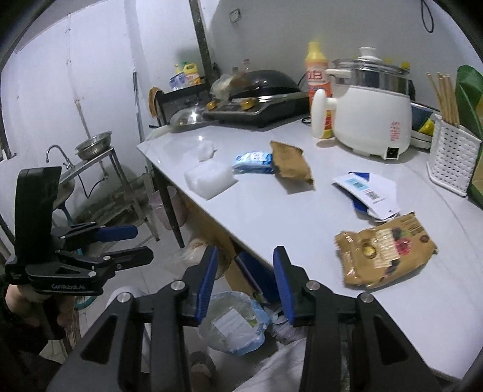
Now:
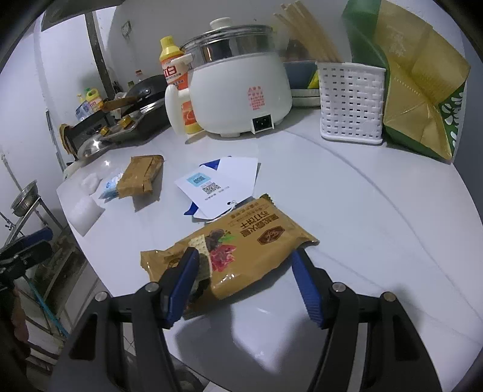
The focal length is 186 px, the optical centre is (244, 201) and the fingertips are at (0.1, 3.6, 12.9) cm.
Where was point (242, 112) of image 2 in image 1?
[382, 139]
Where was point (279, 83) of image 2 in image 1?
[407, 123]
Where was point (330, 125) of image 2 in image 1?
[438, 172]
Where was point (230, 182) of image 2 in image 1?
[385, 195]
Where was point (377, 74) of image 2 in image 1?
[476, 143]
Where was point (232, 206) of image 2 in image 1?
[392, 213]
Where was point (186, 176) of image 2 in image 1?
[341, 178]
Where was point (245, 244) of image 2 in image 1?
[414, 240]
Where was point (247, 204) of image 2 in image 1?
[408, 215]
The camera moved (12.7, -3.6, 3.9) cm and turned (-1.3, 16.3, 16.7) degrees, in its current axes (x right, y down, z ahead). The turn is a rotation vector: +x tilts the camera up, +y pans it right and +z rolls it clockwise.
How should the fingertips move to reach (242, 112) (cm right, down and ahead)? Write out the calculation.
In image 1: (382, 139)
Lens distortion: too large to triangulate
Depth by eye ≈ 25.6 cm
Right of the camera ≈ -0.3 cm
Down from the camera ≈ -13.4 cm
Offset = (right, down, depth) - fingertips = (-0.3, -13.4, 25.6) - (0.1, 3.6, 12.9) = (-0.4, -17.0, 12.7) cm
Is that point where the fingertips would close? no
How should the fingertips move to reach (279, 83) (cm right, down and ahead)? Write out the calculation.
In image 1: (407, 123)
Lens distortion: too large to triangulate
Depth by eye ≈ 24.7 cm
Right of the camera ≈ 5.5 cm
Down from the camera ≈ -18.8 cm
Offset = (right, down, depth) - fingertips = (5.5, -18.8, 24.7) - (0.1, 3.6, 12.9) = (5.4, -22.4, 11.8) cm
Is that point where the fingertips would close? no
